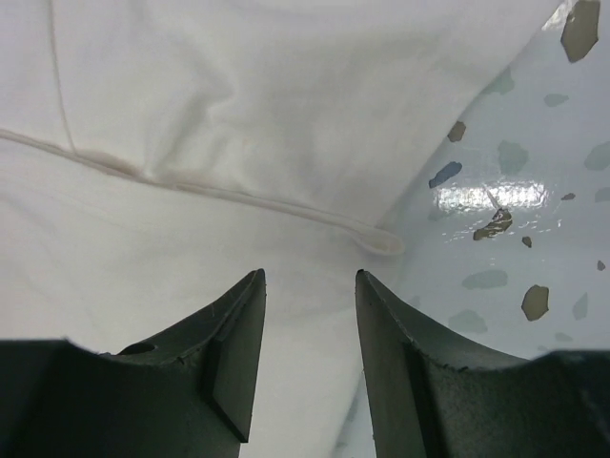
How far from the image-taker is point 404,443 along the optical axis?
0.07 meters

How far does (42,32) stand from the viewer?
0.18 metres

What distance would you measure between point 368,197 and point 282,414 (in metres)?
0.15

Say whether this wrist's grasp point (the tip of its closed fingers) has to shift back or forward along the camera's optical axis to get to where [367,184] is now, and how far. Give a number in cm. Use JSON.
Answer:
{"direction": "forward", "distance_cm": 2.6}

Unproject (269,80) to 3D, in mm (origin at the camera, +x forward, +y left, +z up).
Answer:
(166, 19, 68)

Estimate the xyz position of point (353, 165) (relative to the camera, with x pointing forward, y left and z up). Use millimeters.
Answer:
(173, -19, 32)

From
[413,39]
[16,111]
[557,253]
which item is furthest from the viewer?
[16,111]

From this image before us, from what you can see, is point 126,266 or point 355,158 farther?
point 126,266

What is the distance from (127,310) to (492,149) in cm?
22.3

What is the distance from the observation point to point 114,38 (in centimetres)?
17.2

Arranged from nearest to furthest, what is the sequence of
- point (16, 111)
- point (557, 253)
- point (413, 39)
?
point (413, 39)
point (557, 253)
point (16, 111)

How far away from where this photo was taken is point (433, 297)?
193 millimetres

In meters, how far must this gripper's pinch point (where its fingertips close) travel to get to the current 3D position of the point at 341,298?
0.06

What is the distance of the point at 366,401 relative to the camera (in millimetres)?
230

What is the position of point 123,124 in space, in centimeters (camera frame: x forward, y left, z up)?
(18.8, 9.6, 5.6)

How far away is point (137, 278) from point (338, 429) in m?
0.16

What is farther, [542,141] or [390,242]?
[390,242]

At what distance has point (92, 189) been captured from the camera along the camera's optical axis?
0.21 meters

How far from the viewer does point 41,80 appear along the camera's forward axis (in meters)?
0.19

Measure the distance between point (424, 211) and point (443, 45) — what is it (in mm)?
70

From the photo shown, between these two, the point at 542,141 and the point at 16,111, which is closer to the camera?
the point at 542,141

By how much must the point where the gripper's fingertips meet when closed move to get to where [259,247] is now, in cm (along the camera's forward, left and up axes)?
(4.9, 2.6, 1.1)

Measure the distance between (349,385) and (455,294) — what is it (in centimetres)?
8.7

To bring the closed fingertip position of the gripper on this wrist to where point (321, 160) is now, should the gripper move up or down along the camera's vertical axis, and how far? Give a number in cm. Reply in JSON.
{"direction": "up", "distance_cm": 5.2}

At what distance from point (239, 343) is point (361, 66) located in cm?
12.1

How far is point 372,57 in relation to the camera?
154 millimetres

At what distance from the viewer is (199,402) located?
6.6 cm
